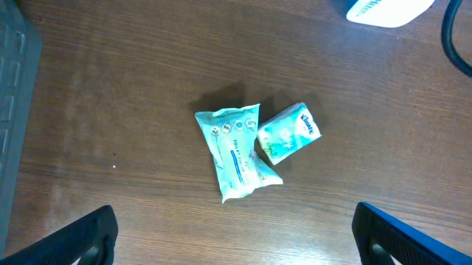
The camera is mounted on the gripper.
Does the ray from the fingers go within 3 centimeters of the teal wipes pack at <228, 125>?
nope
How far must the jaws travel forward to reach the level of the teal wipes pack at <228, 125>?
7.8 inches
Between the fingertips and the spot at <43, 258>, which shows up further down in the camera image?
the spot at <43, 258>
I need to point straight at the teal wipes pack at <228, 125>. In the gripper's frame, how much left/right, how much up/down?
left by 0.4 inches and down by 1.9 inches
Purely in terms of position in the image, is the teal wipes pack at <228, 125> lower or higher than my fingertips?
higher
